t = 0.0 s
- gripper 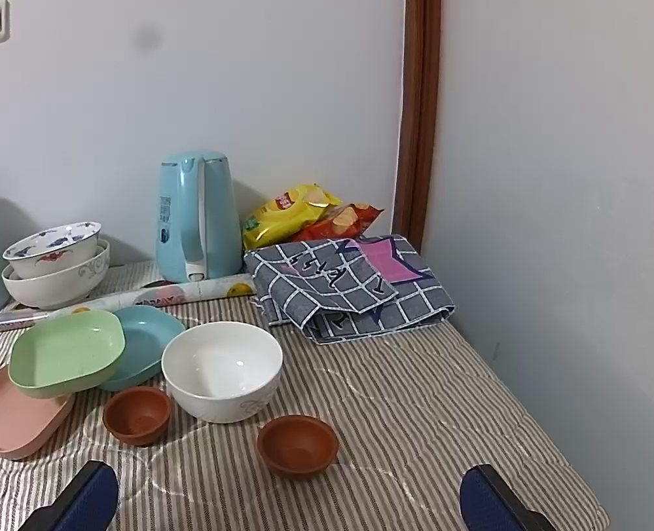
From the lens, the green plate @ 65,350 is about 40 cm away.
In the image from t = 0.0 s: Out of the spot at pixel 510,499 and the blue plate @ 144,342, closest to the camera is the spot at pixel 510,499.
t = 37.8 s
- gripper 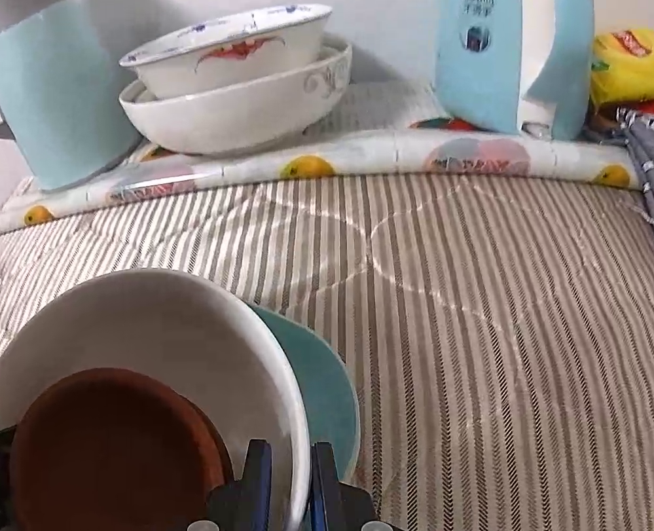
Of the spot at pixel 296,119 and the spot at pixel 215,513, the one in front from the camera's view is the spot at pixel 215,513.
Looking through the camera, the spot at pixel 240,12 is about 36 cm away.
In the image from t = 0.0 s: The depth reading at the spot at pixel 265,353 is 41 cm.
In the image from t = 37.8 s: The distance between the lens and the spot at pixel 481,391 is 18 cm.
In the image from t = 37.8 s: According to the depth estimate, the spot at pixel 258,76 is 26 cm from the camera.
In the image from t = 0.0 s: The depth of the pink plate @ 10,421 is 32 cm.
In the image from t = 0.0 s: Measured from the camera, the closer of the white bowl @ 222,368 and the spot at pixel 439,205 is the white bowl @ 222,368.
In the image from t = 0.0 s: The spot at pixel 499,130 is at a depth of 60 cm.
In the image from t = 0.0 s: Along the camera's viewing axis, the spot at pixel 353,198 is 84 cm out.
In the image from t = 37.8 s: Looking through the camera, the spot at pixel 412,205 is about 27 cm away.
